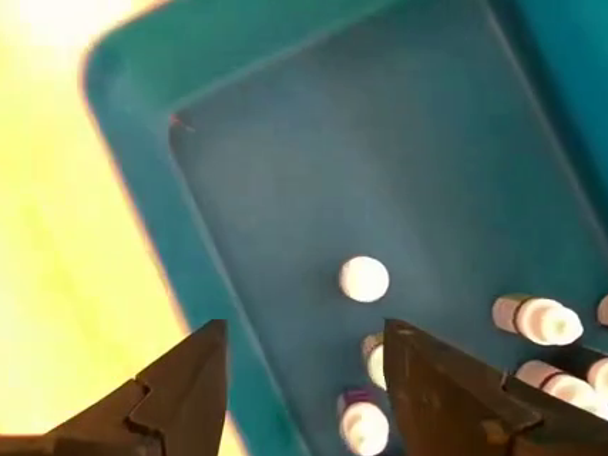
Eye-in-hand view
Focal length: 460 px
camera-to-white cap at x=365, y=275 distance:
7 inches
